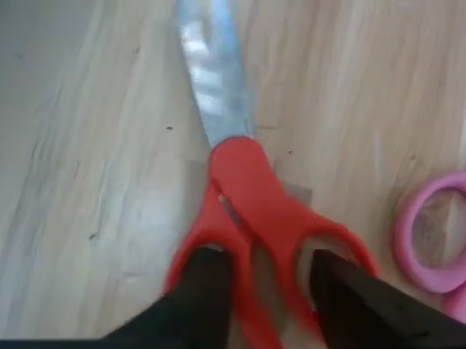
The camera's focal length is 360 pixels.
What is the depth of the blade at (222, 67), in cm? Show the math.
Real span ≈ 1.4 cm
Edge pixels: (189, 75), (241, 63)
Span in pixels = √((241 - 189)² + (75 - 63)²) = 53 px
Distance from the camera = focal length · real span / span in pixels = 360 · 1.4 / 53 = 9.5 cm
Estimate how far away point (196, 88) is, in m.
0.091
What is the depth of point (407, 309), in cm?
6.9
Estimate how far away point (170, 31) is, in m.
0.095
